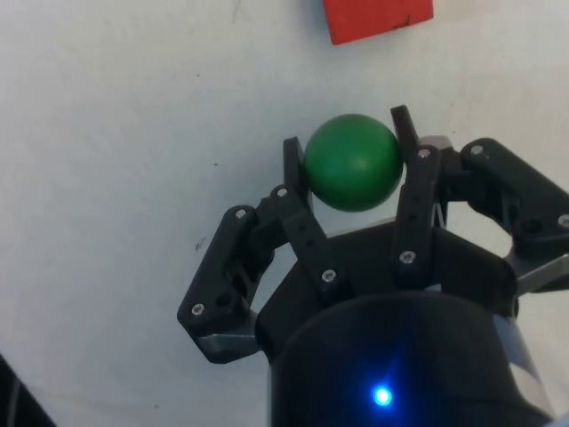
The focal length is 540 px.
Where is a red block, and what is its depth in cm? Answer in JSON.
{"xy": [376, 19], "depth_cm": 25.8}
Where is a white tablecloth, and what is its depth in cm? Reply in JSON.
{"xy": [134, 132], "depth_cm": 35.8}
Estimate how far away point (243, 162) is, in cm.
36.5
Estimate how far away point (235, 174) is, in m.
0.371
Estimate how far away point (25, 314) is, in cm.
46.9
